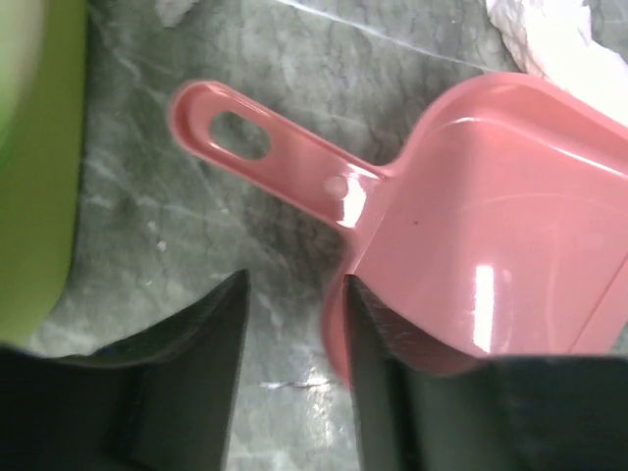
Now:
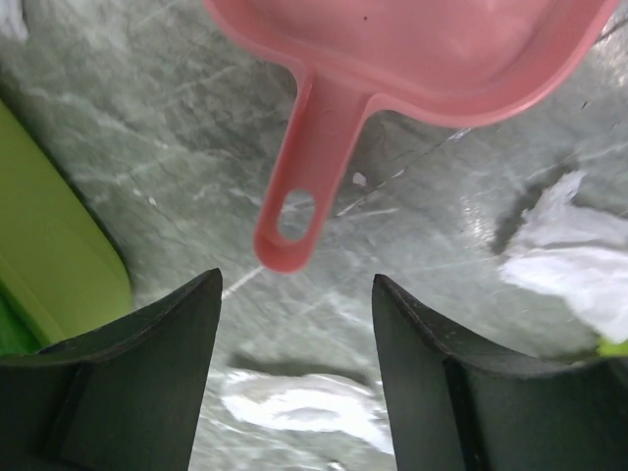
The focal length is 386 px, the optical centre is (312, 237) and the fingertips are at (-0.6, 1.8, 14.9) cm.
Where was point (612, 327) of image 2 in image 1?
out of view
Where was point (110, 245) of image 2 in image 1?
[70, 253]
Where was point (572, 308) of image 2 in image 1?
out of view
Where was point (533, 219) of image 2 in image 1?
out of view
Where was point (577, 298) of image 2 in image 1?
out of view
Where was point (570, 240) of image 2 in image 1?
out of view
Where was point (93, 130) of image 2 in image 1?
[159, 141]
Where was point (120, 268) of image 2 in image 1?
[62, 282]
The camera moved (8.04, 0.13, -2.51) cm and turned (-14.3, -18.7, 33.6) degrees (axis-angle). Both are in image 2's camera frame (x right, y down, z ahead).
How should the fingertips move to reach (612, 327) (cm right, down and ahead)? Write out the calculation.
In image 1: out of view, so can't triangulate
Estimated depth ≈ 16.5 cm
Right of the camera ≈ 13.0 cm
Down from the camera ≈ 3.9 cm
Offset = (right, down, depth) − fingertips = (13.0, 3.9, 16.5) − (-0.6, 1.8, 14.9) = (13.6, 2.1, 1.6) cm
Between the fingers? no
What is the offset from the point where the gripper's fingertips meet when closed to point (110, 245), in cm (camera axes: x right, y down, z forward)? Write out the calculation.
In image 1: (70, 253)
Lens distortion: small
Corrected for the turn = (70, 253) rotated by (14.3, 18.7, -33.6) degrees = (232, 246)
Parallax in x = 232 − 110 = 122 px
Pixels from centre = 232 − 312 = -80 px
Depth = (focal length × move right − pixels from centre × move ahead) / parallax = (386 × 8.04 − (-80) × (-2.51)) / 122 = (3103.44 − 200.8) / 122 = 2902.64 / 122 = 23.8 cm
Right of the camera = (x − centre x) × depth / focal length = (110 − 312) × 23.8 / 386 = -12.5 cm
Down from the camera = (y − centre y) × depth / focal length = (245 − 237) × 23.8 / 386 = 0.5 cm
Offset = (right, down, depth) − fingertips = (-12.5, 0.5, 23.8) − (-0.6, 1.8, 14.9) = (-11.9, -1.3, 8.9) cm
Between the fingers? no
